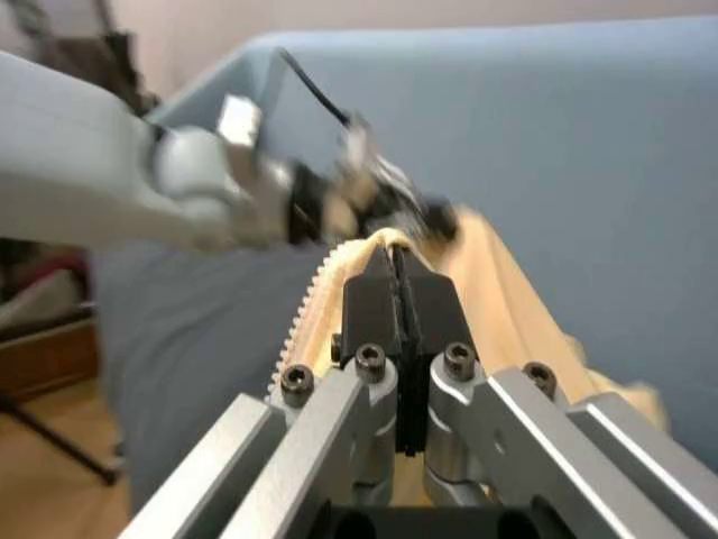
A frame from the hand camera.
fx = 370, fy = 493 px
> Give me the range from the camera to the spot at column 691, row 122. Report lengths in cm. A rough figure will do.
41 centimeters, roughly.
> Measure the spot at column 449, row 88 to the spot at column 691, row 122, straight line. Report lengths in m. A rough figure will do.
Looks like 0.33 meters.
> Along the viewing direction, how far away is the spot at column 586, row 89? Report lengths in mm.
Around 477 millimeters.
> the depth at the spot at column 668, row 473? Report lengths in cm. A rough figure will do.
It's roughly 6 centimeters from the lens.
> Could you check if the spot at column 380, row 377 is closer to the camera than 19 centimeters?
Yes.
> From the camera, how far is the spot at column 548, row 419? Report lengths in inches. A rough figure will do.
The camera is 3 inches from the spot at column 548, row 419.
